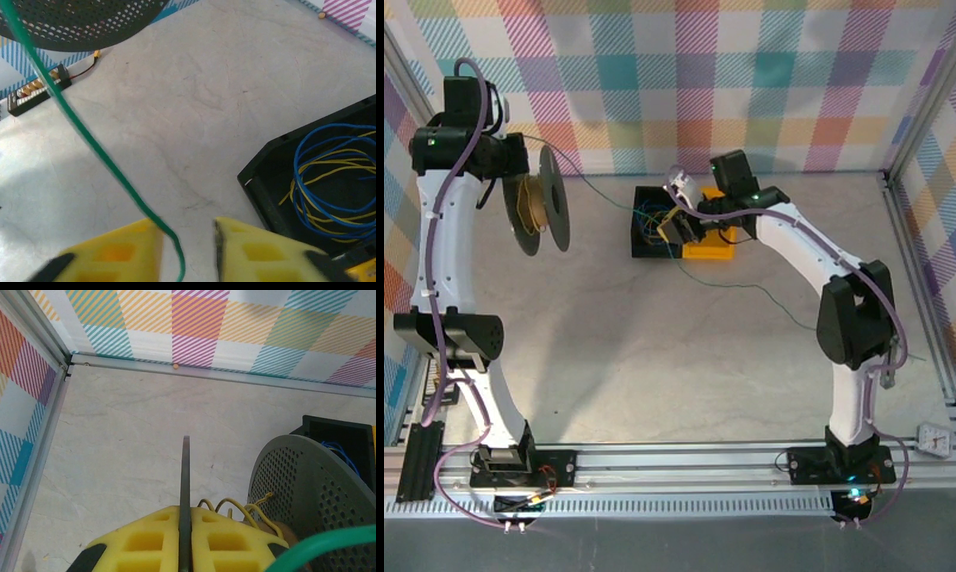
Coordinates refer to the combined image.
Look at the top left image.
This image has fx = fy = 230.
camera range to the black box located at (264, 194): 24.5 centimetres
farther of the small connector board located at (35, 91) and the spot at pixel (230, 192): the small connector board located at (35, 91)
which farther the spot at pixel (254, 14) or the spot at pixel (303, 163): the spot at pixel (254, 14)
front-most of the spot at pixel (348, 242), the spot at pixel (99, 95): the spot at pixel (348, 242)
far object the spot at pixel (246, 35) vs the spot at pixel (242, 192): the spot at pixel (246, 35)
